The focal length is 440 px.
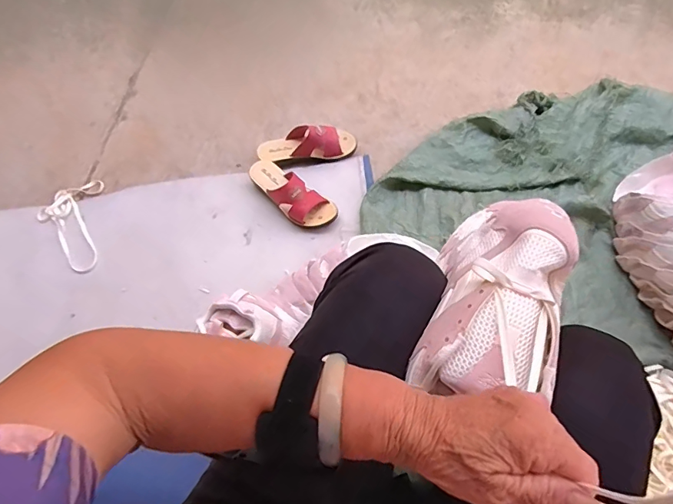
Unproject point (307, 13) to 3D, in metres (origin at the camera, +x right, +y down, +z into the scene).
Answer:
(-0.084, -0.714, 1.340)

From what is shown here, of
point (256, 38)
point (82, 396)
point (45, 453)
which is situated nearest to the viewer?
point (45, 453)

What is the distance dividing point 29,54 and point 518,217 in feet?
4.893

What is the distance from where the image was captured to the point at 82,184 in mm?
1104

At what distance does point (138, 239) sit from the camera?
1042 millimetres

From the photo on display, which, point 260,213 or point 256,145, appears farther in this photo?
point 256,145

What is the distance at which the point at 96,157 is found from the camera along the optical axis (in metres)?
1.123

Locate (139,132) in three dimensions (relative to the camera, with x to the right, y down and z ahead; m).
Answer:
(-0.500, -0.305, 1.169)

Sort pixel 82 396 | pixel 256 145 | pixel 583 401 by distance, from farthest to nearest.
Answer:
1. pixel 256 145
2. pixel 583 401
3. pixel 82 396

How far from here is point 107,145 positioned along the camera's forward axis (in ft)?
3.771

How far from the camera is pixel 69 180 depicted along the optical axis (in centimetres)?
113.8

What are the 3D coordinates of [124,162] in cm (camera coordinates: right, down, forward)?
(-52.0, -22.2, 113.3)

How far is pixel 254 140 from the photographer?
1.106m

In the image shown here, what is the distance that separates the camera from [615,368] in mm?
371

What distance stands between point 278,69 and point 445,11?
52.0cm

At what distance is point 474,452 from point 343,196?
801 mm

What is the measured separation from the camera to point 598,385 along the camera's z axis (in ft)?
1.175

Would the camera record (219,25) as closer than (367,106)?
No

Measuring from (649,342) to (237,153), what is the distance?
96.4 cm

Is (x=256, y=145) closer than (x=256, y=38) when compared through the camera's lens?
Yes

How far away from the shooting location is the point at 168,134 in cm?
114.8

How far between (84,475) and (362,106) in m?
1.062

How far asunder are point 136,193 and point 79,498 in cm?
98.8
